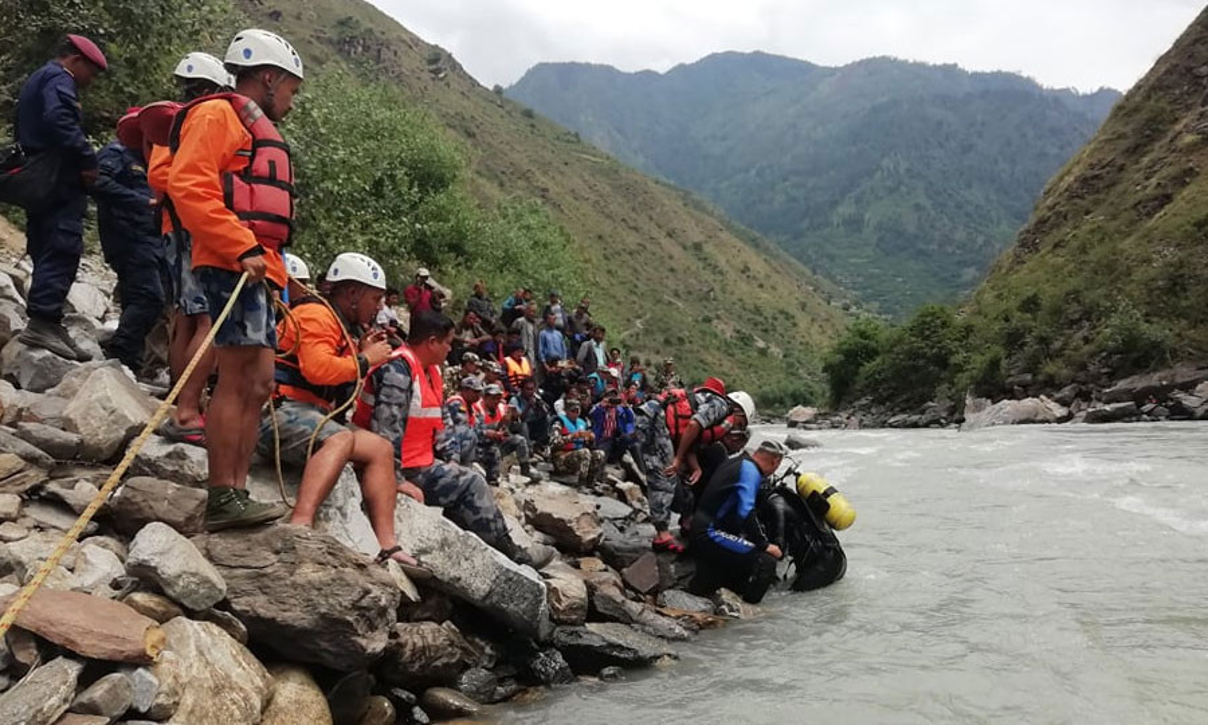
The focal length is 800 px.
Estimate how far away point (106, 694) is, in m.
3.29
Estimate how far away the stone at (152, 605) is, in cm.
389.3
